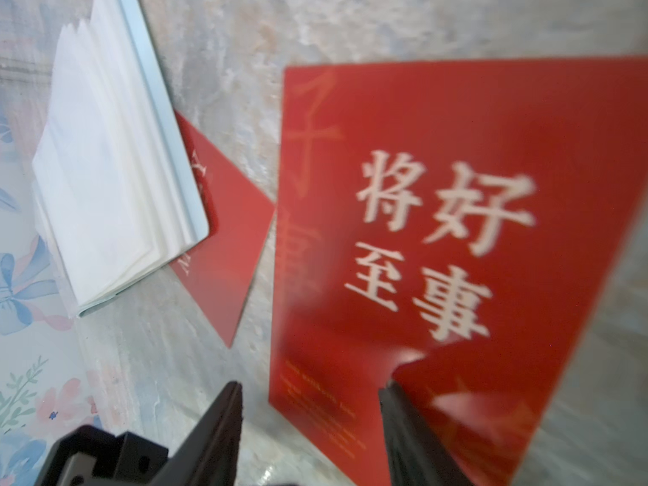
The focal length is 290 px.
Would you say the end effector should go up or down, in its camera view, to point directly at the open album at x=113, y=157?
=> Up
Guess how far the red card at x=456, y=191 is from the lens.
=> ~7.4 cm
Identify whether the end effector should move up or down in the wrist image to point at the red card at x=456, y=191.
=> Up
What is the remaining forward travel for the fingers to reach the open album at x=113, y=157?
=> ~13.0 cm
